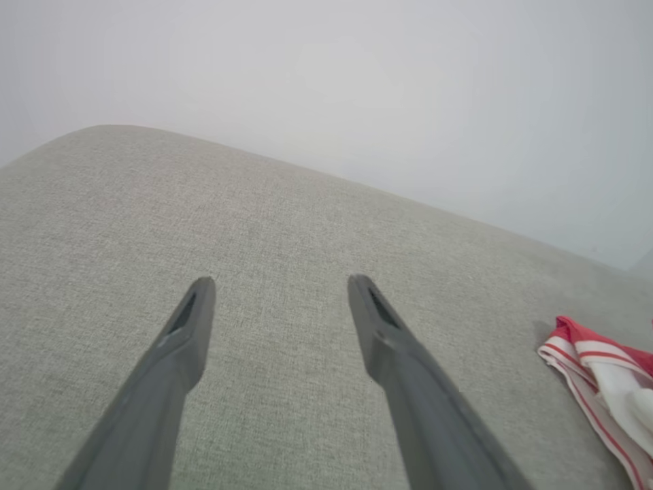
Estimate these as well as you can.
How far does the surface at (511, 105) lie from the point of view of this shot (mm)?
555 mm.

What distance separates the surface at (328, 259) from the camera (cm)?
28.1 cm.

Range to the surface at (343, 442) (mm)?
177 mm.

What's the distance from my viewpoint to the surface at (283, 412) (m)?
0.177 m.

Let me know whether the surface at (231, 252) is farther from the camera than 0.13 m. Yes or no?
Yes.

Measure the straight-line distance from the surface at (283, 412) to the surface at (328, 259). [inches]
5.2 in.

